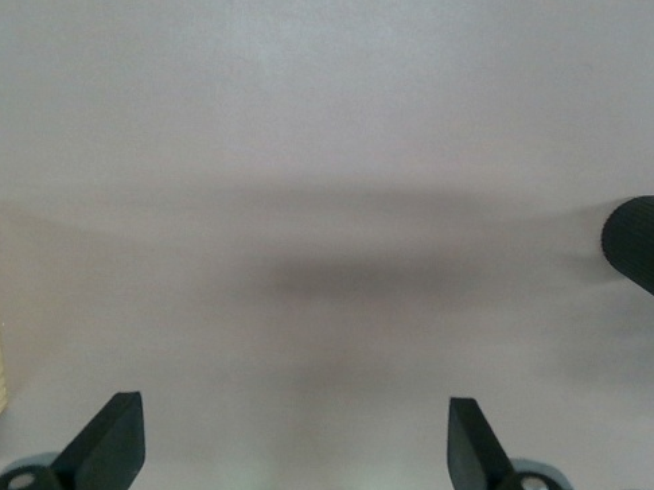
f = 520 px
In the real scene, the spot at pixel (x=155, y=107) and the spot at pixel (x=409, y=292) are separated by 14 in, point to point.
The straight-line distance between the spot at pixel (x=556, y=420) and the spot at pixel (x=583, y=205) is 11 in.
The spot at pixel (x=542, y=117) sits 21 in from the camera.
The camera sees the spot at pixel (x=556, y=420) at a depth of 25 in.
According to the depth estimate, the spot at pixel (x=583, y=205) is 22 in from the camera.
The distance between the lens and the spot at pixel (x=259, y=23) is 20 in.
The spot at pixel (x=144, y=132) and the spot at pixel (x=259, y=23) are 7 in apart.
